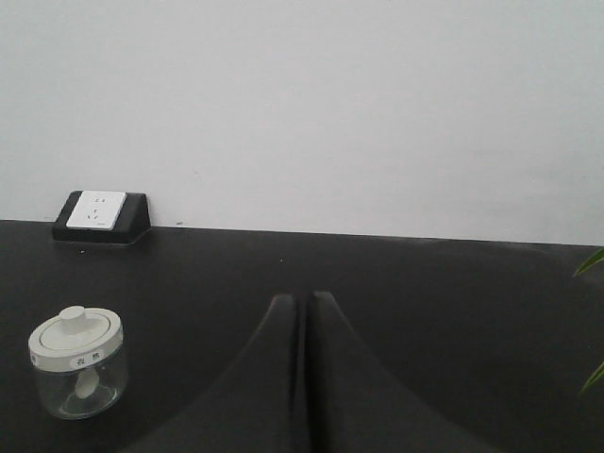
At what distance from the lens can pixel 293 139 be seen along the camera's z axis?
825mm

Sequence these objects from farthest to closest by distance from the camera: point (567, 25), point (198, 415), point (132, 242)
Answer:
point (132, 242) > point (567, 25) > point (198, 415)

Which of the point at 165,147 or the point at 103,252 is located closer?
the point at 103,252

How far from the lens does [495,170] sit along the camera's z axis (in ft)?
2.67

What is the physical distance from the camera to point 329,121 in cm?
80.6

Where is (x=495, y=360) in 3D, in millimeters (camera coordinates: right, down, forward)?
(223, 169, 534)

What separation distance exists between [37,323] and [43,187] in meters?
0.40

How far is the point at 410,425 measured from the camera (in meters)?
0.07

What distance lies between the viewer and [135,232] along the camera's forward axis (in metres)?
0.85

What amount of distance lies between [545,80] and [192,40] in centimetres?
57.7

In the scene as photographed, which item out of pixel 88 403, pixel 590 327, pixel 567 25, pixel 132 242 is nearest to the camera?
pixel 88 403

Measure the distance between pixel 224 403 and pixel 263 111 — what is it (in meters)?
0.77

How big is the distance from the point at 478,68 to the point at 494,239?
30.7cm

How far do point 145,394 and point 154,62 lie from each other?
554 millimetres

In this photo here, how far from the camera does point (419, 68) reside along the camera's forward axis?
29.96 inches

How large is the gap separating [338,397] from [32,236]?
0.93m

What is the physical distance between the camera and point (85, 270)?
0.74 m

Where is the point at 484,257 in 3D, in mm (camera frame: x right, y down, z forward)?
(312, 77, 790)

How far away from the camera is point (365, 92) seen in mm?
783

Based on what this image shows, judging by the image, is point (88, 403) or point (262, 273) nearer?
point (88, 403)

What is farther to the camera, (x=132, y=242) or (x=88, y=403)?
(x=132, y=242)

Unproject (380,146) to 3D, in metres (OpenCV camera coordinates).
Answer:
(0.141, -0.113, 0.815)

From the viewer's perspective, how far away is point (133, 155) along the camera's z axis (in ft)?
2.86
